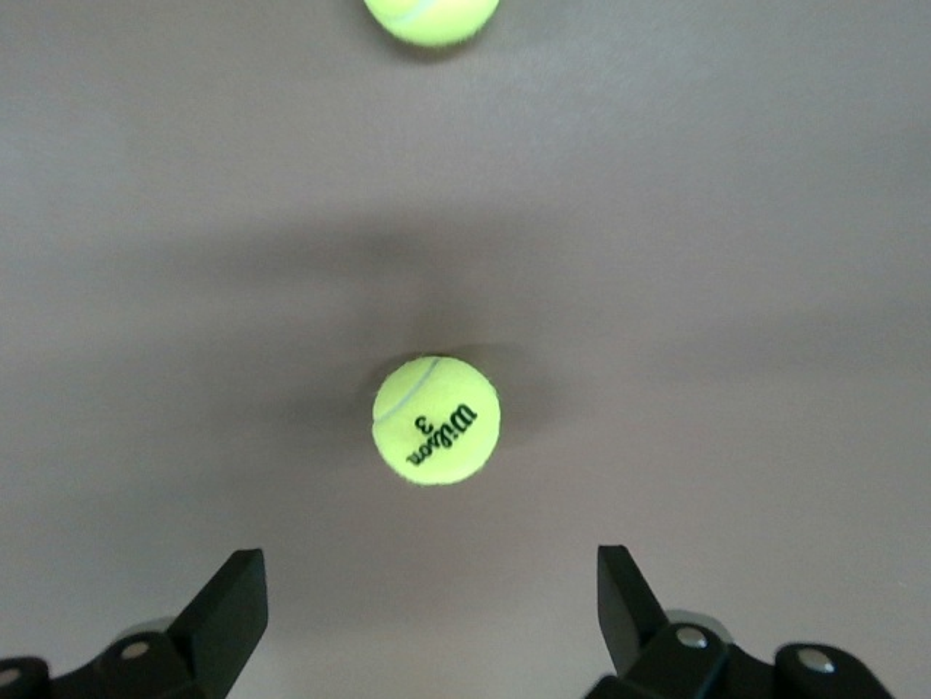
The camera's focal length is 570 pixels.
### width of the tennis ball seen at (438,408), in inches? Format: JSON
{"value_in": 2.5}

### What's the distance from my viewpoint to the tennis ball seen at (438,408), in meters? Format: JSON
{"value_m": 0.270}

